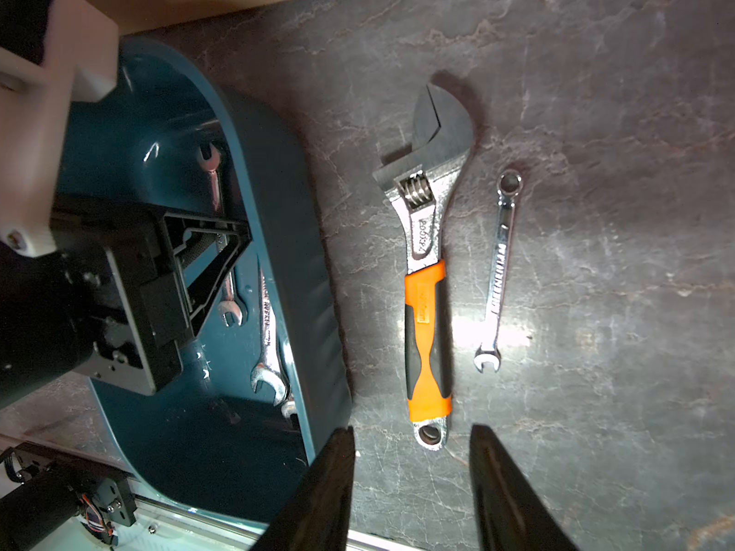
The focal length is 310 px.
> If you want to line up with the small combination wrench, is it a left or a right move? Reply in plain English.
It's right for the small combination wrench.
> Where does the small combination wrench lie vertically with respect to the gripper's line of approach, according to the wrist camera? Reply in plain English.
Around 1.1 centimetres up, I think.
> Forward gap along the gripper's axis between gripper tips and the small combination wrench? Reply in plain English.
I'd say 9.1 centimetres.
> Forward gap along the gripper's axis between gripper tips and the orange handle? Reply in plain English.
About 8.7 centimetres along the axis.
